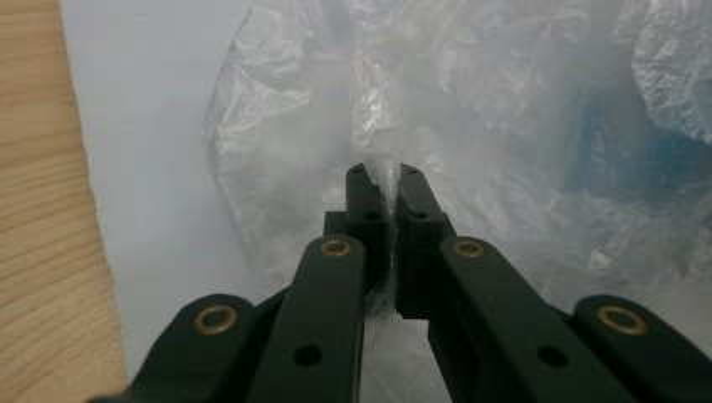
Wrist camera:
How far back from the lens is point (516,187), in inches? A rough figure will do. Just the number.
5

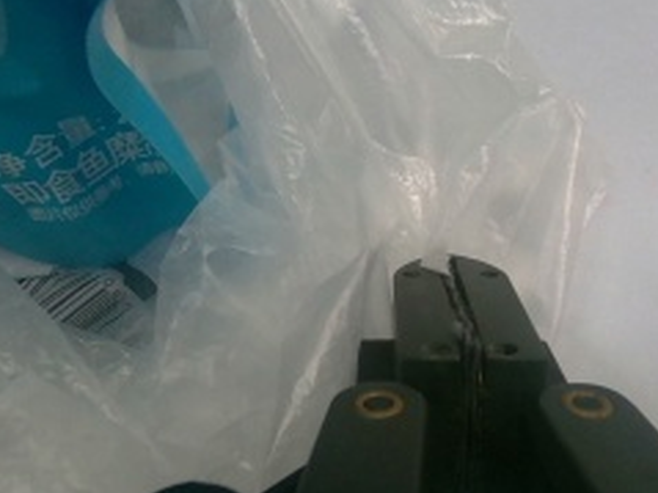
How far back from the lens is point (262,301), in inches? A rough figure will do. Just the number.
4

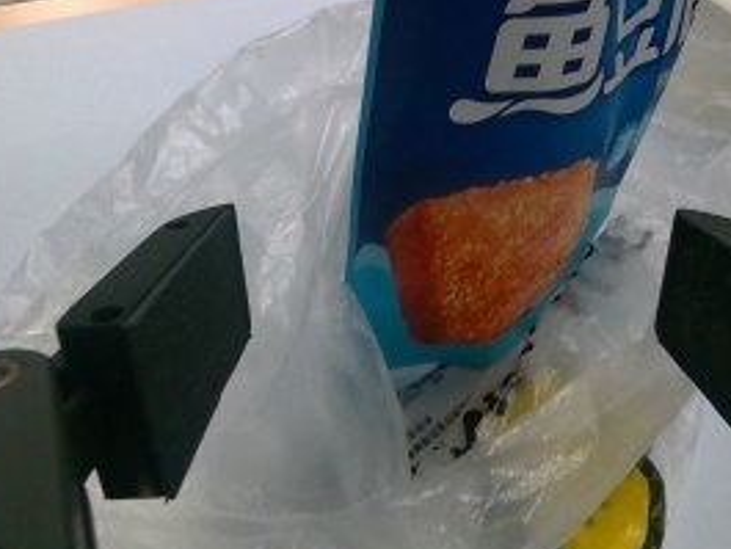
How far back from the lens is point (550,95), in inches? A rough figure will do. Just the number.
6

